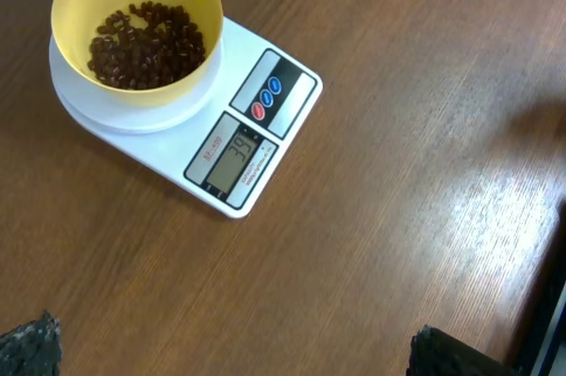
Question: Align with the bowl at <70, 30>: left or right?
Options: left | right
Answer: left

Question: camera image wise should i go up or down to be aiming at the blue TARE button at <266, 97>
Options: up | down
Answer: up

Question: which way in the cam pic up or down so the jaws face the bowl
Options: up | down
Answer: up

Question: Exercise: find the lateral displacement from the fingertips to the blue TARE button at <266, 97>.
Options: right: 21 mm | left: 21 mm
Answer: right: 21 mm

Question: How much left-right adjustment before the fingers are lined up with the scale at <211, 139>?
Options: right: 25 mm | left: 25 mm
Answer: left: 25 mm

Question: How far past the fingertips, in the pointing direction, is the blue TARE button at <266, 97>?
Options: 270 mm | 433 mm
Answer: 270 mm

